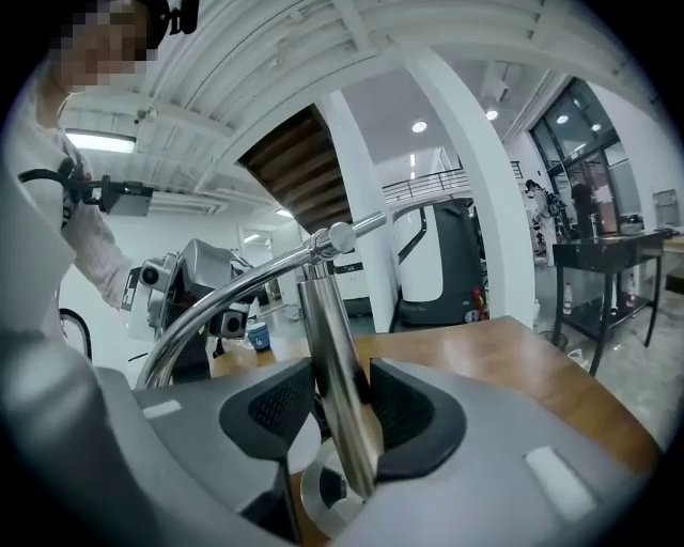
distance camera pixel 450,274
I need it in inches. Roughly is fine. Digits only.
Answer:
45
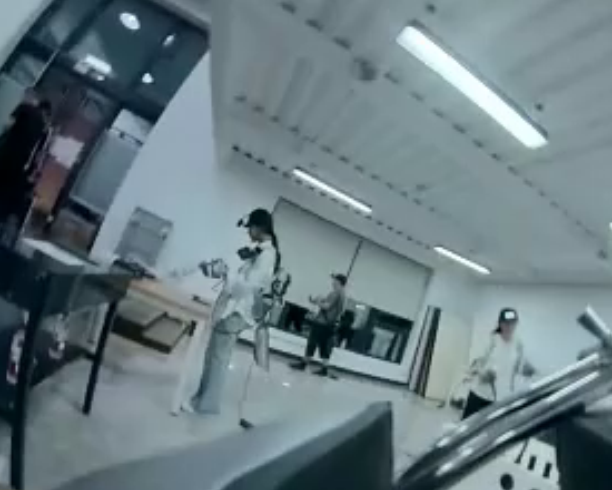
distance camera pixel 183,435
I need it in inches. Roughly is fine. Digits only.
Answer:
83
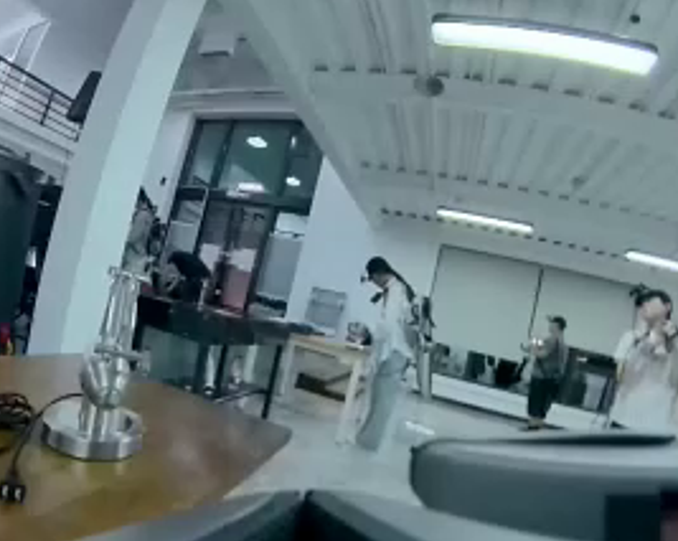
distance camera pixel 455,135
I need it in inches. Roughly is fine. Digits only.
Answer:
132
